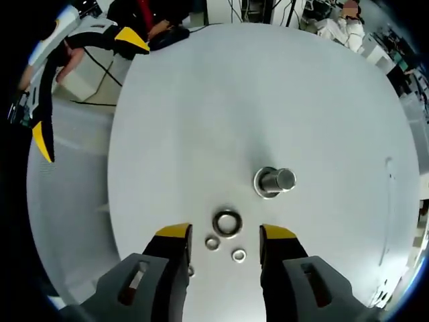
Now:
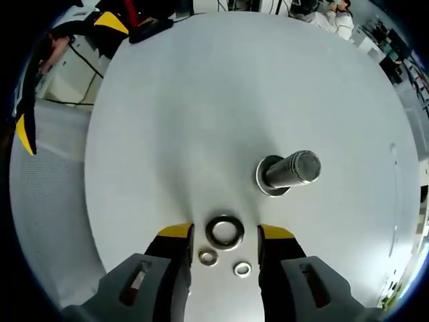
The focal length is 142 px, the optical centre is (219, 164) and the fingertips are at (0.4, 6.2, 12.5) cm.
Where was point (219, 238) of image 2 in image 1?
[222, 228]
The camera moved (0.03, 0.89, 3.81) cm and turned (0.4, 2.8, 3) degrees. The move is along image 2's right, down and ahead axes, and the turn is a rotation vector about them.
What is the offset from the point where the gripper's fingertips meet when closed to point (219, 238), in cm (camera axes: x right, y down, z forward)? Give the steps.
Match in image 1: (222, 228)
Lens distortion: small
With the camera's turn undone = (222, 228) rotated by (-0.4, -2.8, -3) degrees = (218, 229)
Parallax in y = 229 - 238 = -9 px, too small to triangulate
Depth by eye: about 12.0 cm
Right of the camera: about 0.0 cm
Down from the camera: about 6.9 cm
Offset = (right, down, depth) - fingertips = (0.0, 6.9, 12.0) - (0.4, 6.2, 12.5) = (-0.4, 0.7, -0.5) cm
Between the fingers? yes
